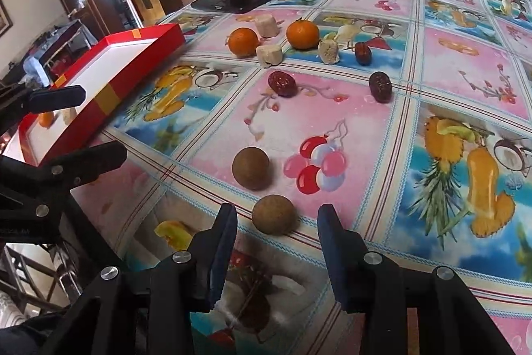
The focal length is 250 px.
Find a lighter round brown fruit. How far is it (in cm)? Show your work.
Position in the image: (275, 212)
Opposite edges: (252, 215), (297, 215)
Apparent size = 297 - 252 = 45 px
Real size ≈ 2.4 cm
Depth = focal length × real size / apparent size = 250 × 2.4 / 45 = 13.3 cm
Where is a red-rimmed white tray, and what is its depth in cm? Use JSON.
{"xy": [110, 69], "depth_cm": 32.2}
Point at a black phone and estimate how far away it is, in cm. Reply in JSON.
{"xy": [234, 2], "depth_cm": 38.5}
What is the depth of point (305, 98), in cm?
20.4
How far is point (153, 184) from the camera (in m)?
0.173
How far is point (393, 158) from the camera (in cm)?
15.1
